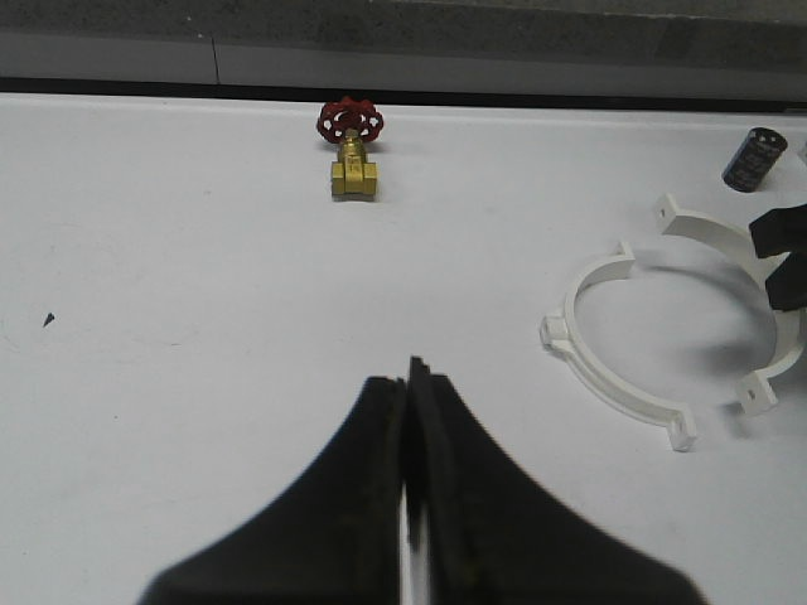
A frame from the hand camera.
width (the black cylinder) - 2.8 centimetres
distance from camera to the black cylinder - 48.7 centimetres
